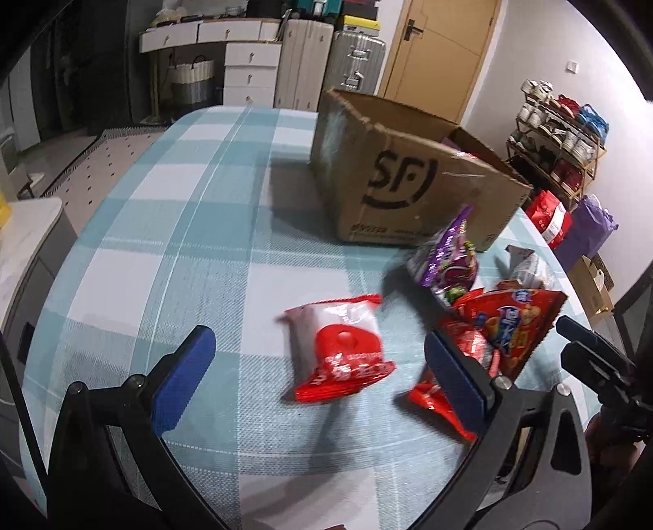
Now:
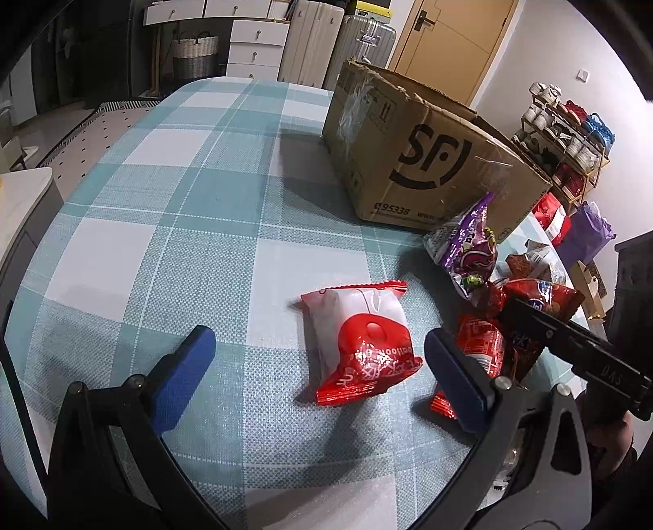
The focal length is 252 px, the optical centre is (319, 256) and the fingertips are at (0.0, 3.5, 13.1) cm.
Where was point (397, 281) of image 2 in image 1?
[371, 295]
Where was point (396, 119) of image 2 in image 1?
[360, 149]
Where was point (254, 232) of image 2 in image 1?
[246, 258]
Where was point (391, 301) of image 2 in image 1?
[364, 313]
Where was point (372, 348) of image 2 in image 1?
[342, 353]
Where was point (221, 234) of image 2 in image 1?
[218, 261]
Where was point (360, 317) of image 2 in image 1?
[332, 327]
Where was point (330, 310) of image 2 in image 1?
[309, 322]
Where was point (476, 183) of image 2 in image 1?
[450, 197]
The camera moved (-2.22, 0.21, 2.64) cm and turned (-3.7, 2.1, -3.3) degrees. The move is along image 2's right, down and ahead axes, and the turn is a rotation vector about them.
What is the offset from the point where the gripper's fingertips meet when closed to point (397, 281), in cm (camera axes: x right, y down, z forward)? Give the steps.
In image 1: (371, 295)
Lens distortion: small
With the camera's turn undone = (371, 295) rotated by (3.7, -2.1, 3.3) degrees = (359, 281)
Parallax in x = 359 - 397 = -38 px
Pixels from centre = 359 - 319 = 40 px
Depth = (focal length * move right - pixels from centre * move ahead) / parallax = (252 * (-2.22) - 40 * 2.64) / (-38) = (-559.44 - 105.6) / (-38) = -665.04 / (-38) = 17.5 cm
Right of the camera: about 5.6 cm
Down from the camera: about 1.8 cm
From the fingertips = (right, down, depth) - fingertips = (5.6, 1.8, 17.5) - (0.0, 3.5, 13.1) = (5.6, -1.7, 4.4) cm
Between the fingers? no
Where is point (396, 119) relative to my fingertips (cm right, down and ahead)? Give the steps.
In image 1: (360, 149)
Lens distortion: too large to triangulate
Depth by eye: about 15.1 cm
Right of the camera: about 5.3 cm
Down from the camera: about -9.6 cm
From the fingertips = (right, down, depth) - fingertips = (5.3, -9.6, 15.1) - (0.0, 3.5, 13.1) = (5.3, -13.1, 2.0) cm
Between the fingers? no
